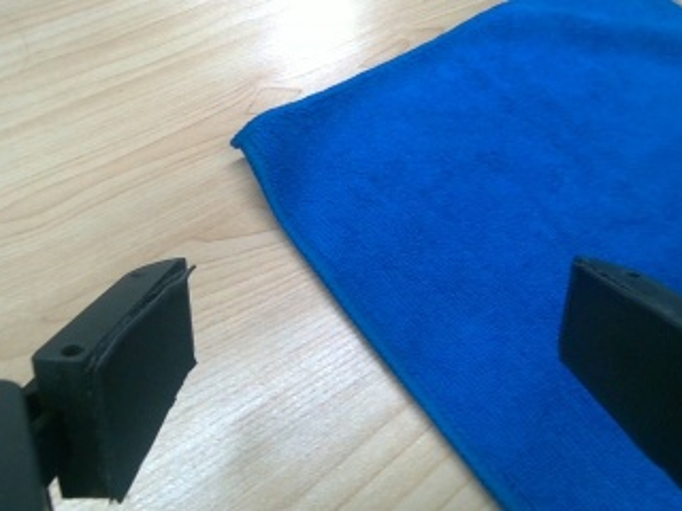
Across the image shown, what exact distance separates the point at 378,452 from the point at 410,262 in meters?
0.074

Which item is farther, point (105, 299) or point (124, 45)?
point (124, 45)

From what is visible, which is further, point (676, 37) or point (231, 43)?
point (676, 37)

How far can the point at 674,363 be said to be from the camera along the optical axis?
72 millimetres

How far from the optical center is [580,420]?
0.165m

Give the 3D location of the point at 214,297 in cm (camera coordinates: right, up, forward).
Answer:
(-4.9, -1.6, 17.9)

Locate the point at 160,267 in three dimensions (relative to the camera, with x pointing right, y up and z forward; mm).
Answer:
(-36, -2, 92)

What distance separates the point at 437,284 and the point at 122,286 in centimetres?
13.1

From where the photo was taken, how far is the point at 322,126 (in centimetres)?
21.9

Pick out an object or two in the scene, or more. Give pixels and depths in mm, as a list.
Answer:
- cloth [565,160]: 225 mm

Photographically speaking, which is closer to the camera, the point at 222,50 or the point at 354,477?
the point at 354,477

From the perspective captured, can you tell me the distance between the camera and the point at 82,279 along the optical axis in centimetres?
17.8

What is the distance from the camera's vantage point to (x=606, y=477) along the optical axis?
6.18 inches

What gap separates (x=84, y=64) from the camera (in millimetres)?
234

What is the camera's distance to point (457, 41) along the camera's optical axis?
0.260 m

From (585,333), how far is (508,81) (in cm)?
19.5

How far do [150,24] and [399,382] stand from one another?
23.3 centimetres

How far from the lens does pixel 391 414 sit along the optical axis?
0.163 metres
